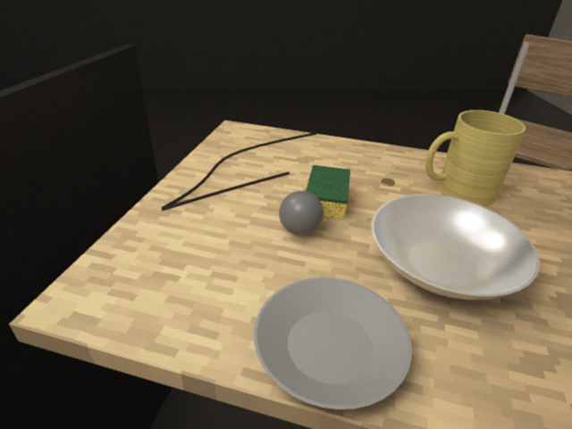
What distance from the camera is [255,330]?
0.363 metres

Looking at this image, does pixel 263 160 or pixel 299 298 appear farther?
pixel 263 160

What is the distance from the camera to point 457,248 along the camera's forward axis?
1.625 ft

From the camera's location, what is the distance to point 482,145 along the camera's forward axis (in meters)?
0.530

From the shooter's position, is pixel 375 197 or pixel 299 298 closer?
pixel 299 298

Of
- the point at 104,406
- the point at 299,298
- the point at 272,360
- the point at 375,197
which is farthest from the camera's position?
the point at 104,406

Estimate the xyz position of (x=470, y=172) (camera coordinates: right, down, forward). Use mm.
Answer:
(258, -58, 556)

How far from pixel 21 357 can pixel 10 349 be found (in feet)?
0.105

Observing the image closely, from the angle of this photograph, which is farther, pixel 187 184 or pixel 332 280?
pixel 187 184

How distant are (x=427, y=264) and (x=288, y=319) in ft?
0.614

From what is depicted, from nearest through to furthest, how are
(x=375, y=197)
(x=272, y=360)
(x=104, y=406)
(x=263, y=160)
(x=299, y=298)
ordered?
(x=272, y=360)
(x=299, y=298)
(x=375, y=197)
(x=263, y=160)
(x=104, y=406)

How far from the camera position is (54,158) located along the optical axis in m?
0.642

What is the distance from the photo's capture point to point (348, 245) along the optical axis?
19.67 inches

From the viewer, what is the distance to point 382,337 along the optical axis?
37.6cm

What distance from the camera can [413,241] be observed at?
0.503 metres

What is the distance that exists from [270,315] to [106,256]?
0.218 metres

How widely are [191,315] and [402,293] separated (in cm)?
22.6

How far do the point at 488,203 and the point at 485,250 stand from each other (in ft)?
0.411

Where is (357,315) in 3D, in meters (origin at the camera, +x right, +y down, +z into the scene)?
(0.071, 0.102, 0.400)

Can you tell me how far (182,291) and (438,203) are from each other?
0.339 m

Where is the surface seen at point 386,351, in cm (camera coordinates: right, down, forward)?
(9.1, 12.5, 36.2)

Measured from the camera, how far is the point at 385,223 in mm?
495

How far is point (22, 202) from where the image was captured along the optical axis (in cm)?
59.8
